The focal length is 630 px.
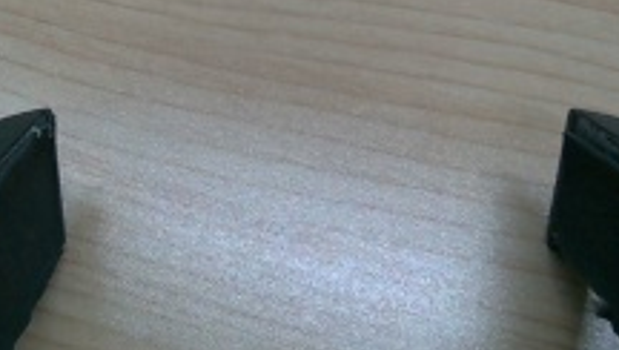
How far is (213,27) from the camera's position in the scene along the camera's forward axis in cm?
12.0

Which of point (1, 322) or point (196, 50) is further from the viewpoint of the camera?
point (196, 50)

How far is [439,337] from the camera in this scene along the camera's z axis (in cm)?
10.2

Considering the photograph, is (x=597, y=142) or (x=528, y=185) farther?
(x=528, y=185)

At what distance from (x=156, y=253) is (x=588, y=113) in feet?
0.23

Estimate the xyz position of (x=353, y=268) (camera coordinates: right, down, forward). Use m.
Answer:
(0.007, 0.015, 0.105)

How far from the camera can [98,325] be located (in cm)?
9.8

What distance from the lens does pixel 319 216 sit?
0.11 meters

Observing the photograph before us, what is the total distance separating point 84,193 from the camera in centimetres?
10.5

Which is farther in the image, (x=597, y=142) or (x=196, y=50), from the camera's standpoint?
(x=196, y=50)

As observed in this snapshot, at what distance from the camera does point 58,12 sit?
11.9 centimetres

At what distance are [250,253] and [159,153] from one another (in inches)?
0.96

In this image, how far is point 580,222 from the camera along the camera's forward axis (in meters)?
0.09

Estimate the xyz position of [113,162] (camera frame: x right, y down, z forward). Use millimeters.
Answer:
(-35, -2, 108)

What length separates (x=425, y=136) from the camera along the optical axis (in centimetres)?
11.5

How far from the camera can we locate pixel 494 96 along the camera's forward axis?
11.9 centimetres

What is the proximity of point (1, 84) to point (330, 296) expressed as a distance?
7.2 centimetres

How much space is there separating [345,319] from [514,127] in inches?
1.85

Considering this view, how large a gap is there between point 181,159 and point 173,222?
0.038 ft

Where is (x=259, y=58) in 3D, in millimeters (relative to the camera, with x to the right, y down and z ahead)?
(-10, -22, 118)
